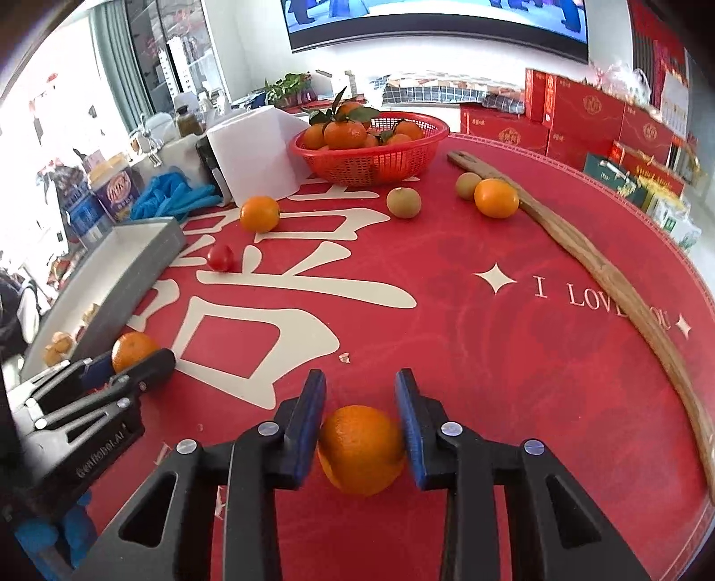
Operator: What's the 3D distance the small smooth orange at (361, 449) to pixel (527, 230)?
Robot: Around 0.203 meters.
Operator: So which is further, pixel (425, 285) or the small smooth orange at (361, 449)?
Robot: Pixel (425, 285).
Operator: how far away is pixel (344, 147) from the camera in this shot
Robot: Around 0.233 meters.
